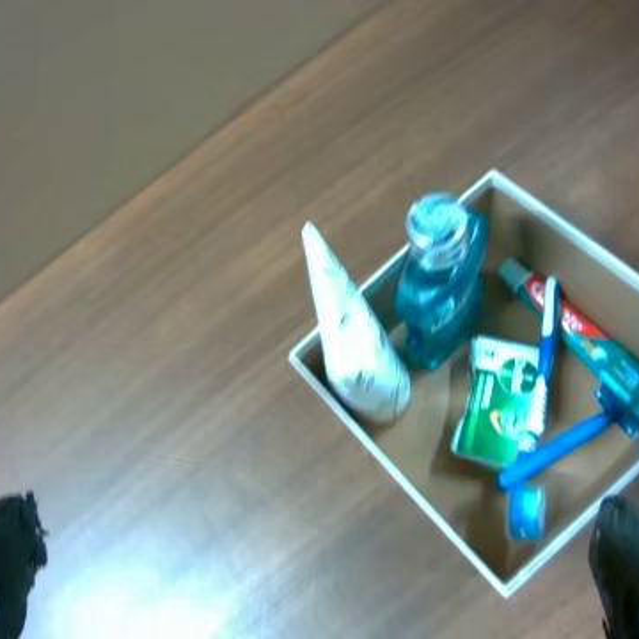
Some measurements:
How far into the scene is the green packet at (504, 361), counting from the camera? Around 41 cm.
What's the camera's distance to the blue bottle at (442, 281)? Close to 33 cm.
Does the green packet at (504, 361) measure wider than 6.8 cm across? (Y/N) N
